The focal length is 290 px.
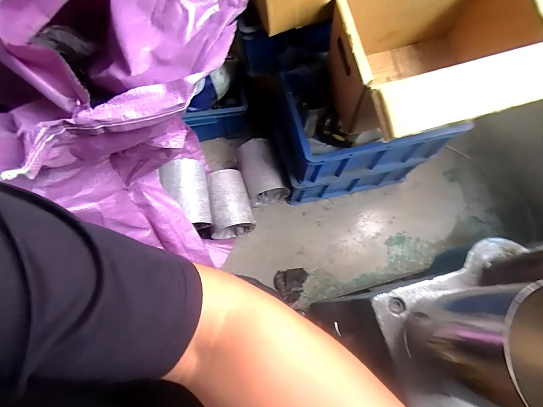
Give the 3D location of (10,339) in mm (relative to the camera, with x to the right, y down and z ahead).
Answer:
(-132, 69, 147)

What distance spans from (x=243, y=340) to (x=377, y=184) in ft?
2.569

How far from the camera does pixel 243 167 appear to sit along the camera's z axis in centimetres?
81.9

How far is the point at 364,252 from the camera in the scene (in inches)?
33.41

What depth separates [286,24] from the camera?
0.648 meters

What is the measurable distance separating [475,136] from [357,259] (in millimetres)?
565

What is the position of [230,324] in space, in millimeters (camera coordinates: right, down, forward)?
(-29, 87, 209)

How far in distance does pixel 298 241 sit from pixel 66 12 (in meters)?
0.791

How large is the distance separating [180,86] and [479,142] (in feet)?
3.150

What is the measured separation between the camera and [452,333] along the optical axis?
32.2 centimetres

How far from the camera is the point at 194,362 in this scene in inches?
8.35

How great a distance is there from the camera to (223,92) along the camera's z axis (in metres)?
0.839

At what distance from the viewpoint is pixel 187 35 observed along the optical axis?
525 mm

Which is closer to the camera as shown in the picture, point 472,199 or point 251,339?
point 251,339

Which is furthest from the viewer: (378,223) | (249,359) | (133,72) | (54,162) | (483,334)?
(378,223)

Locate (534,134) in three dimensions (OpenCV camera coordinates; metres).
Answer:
(0.768, -0.200, 0.848)

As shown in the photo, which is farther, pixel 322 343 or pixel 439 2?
pixel 439 2

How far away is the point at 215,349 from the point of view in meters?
0.207

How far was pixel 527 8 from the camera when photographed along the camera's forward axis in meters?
0.486

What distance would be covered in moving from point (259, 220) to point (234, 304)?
656 millimetres

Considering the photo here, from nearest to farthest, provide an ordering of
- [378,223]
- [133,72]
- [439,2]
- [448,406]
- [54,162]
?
[448,406], [54,162], [133,72], [439,2], [378,223]

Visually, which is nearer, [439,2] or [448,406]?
[448,406]

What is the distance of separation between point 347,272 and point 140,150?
61.5 cm
